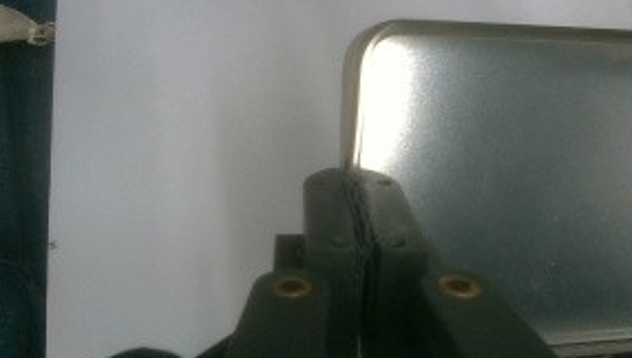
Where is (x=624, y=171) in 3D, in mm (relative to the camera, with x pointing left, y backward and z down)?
(-91, -143, -2)

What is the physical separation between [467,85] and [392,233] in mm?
64

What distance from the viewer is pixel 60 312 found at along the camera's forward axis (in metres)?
0.180

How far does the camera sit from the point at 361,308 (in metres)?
0.080

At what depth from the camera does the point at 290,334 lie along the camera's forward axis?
0.201 feet

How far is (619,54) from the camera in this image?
0.443 feet

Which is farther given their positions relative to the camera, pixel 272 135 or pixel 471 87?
pixel 272 135

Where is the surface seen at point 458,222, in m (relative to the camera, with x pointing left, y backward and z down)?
(-0.040, -0.137, 0.012)

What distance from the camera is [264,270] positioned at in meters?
0.191

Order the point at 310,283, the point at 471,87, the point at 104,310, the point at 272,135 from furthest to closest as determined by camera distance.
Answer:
the point at 272,135 → the point at 104,310 → the point at 471,87 → the point at 310,283

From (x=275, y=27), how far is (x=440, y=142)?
12.4 cm

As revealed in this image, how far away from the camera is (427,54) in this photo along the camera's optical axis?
126 millimetres

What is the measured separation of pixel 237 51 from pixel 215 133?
42 mm

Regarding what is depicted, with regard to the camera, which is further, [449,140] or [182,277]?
[182,277]

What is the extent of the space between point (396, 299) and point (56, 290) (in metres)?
0.156

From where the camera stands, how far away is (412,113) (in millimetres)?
128

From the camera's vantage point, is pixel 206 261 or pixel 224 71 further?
pixel 224 71

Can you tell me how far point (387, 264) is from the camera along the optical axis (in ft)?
0.252

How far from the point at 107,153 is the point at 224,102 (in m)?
0.054

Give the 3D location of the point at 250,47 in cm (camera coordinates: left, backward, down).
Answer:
(3.0, -22.1, -6.1)

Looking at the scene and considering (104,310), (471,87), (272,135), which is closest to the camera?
(471,87)

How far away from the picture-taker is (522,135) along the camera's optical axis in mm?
135

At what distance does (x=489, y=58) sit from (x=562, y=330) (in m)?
0.084
